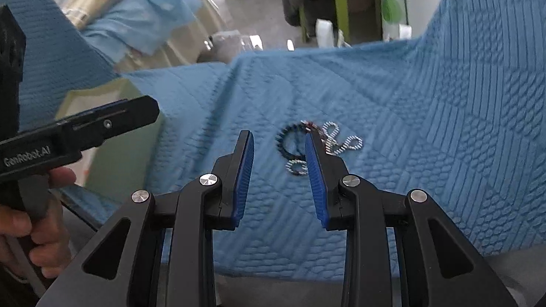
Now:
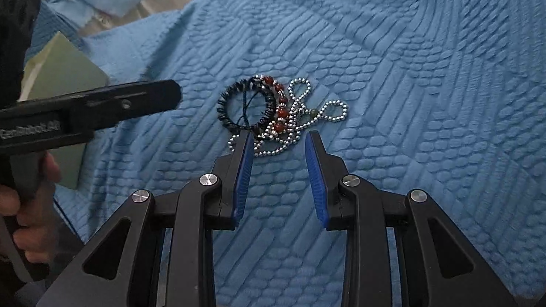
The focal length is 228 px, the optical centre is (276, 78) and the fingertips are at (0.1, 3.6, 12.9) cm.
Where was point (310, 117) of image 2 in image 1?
[338, 147]
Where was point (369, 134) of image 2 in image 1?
[376, 156]
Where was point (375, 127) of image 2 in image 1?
[379, 152]
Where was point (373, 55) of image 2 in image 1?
[378, 105]
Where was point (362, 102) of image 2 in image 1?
[371, 136]
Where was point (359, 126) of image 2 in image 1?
[369, 152]
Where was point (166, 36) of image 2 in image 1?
[223, 87]
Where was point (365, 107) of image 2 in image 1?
[373, 139]
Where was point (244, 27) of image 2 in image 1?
[286, 84]
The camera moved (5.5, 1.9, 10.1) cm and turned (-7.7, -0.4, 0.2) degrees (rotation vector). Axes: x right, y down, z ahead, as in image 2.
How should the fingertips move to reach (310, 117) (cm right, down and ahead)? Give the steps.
In image 1: (338, 147)
Lens distortion: too large to triangulate
Depth ~ 18.1 cm
Right of the camera = (x - centre x) * depth / focal length = (310 - 276) * 18.1 / 228 = 2.7 cm
Down from the camera = (y - centre y) * depth / focal length = (117 - 78) * 18.1 / 228 = 3.1 cm
Offset = (right, down, depth) - fingertips = (2.7, 3.1, 18.1) - (0.1, 3.6, 12.9) = (2.6, -0.5, 5.2) cm
Between the fingers? no
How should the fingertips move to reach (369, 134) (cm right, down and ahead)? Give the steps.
In image 1: (376, 156)
Lens distortion: too large to triangulate
Depth ~ 16.3 cm
Right of the camera ~ 7.3 cm
Down from the camera ~ 4.4 cm
Offset = (right, down, depth) - fingertips = (7.3, 4.4, 16.3) - (0.1, 3.6, 12.9) = (7.2, 0.8, 3.4) cm
Between the fingers? no
